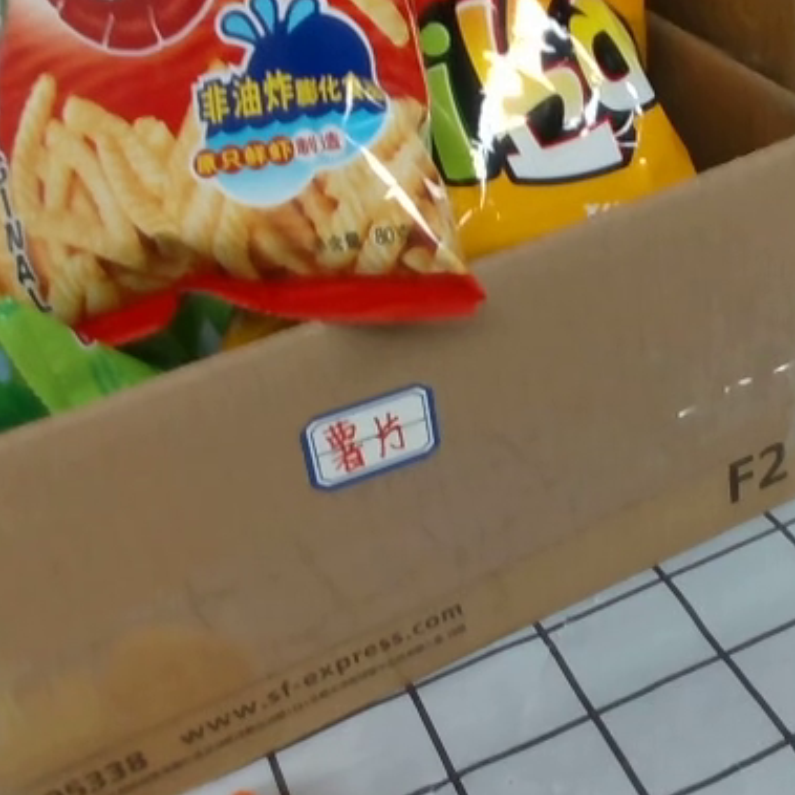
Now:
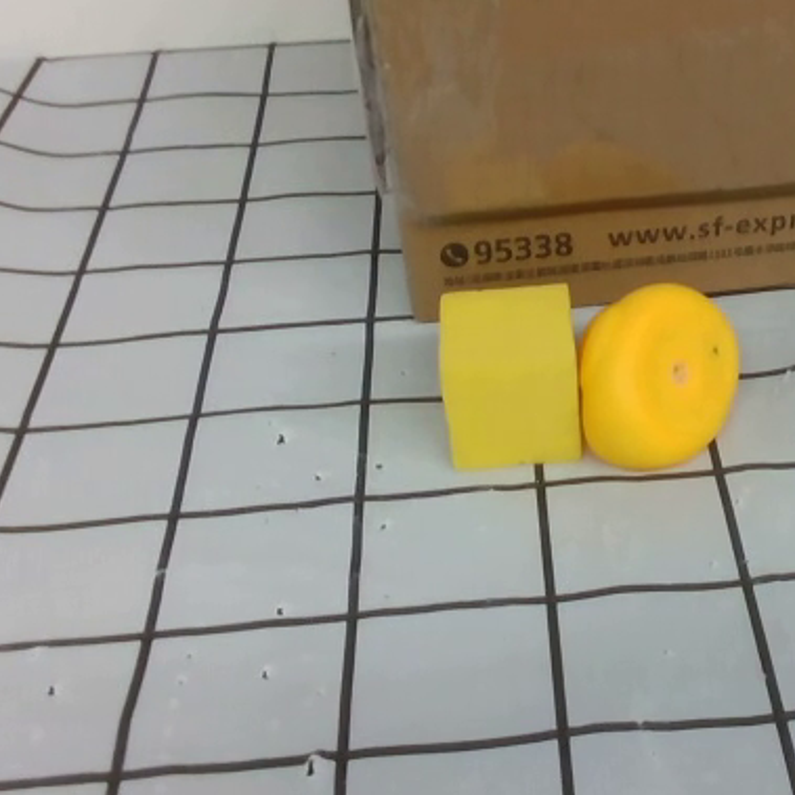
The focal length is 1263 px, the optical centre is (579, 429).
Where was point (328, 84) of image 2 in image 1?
out of view
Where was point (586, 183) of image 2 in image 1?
[137, 713]
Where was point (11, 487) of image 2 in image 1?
out of view
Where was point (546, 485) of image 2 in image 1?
out of view
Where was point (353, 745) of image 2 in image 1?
out of view
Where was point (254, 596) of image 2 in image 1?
out of view
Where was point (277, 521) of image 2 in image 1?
out of view
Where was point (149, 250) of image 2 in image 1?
out of view
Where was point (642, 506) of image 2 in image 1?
out of view
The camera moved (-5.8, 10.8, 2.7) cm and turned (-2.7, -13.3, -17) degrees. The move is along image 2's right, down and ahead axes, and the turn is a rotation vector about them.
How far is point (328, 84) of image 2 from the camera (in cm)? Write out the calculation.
Match in image 1: out of view, so can't triangulate
Depth by eye ≈ 53.5 cm
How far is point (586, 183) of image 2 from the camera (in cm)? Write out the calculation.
Match in image 1: (137, 713)
Lens distortion: small
Corrected for the turn = (137, 713) rotated by (2.7, 13.3, 17) degrees = (395, 547)
Shift in y = 547 − 183 = 364 px
Pixels from centre = 547 − 429 = 118 px
Depth = (focal length × move down − pixels from centre × move ahead) ÷ shift = (1263 × 10.8 − 118 × 2.7) ÷ 364 = (13640.4 − 318.6) ÷ 364 = 13321.8 ÷ 364 = 36.6 cm
